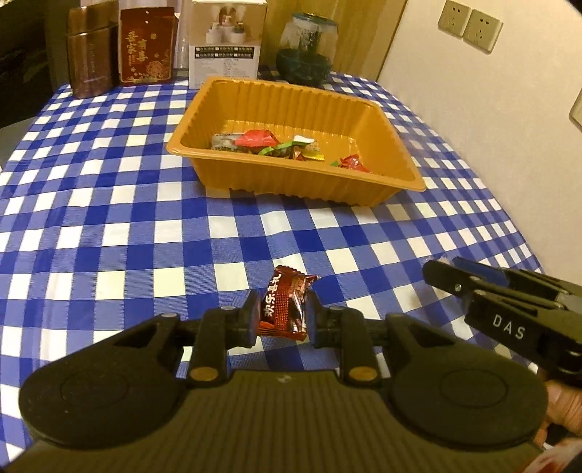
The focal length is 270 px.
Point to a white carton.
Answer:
(227,39)

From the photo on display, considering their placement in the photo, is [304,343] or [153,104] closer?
[304,343]

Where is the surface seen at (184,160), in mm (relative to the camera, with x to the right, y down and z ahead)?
(-126, -88, 320)

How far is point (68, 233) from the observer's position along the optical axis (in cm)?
21.7

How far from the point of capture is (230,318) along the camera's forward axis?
0.316ft

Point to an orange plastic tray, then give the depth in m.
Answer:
(397,145), 0.319 m

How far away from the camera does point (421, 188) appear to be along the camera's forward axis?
10.47 inches

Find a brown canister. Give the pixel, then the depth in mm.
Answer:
(90, 58), 331 mm

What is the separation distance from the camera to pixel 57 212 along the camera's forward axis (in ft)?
0.75

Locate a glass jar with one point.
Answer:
(307, 49)

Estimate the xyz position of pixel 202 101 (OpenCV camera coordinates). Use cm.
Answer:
(-10.2, -16.2, 30.4)

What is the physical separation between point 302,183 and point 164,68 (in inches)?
15.81

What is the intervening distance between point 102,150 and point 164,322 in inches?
13.26

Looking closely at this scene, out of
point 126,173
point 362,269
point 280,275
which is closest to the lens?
point 280,275

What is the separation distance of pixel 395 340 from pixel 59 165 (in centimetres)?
41.3

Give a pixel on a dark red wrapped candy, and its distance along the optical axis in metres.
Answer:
[286,303], 0.155 metres

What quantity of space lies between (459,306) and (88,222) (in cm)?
41.8

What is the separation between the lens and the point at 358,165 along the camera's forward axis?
0.34m

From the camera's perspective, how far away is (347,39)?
57.8 cm

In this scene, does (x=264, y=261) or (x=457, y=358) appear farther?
(x=264, y=261)

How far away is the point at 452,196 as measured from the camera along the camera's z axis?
1.288ft

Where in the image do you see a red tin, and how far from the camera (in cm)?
(147, 45), 38.0 cm

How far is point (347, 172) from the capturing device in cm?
25.5
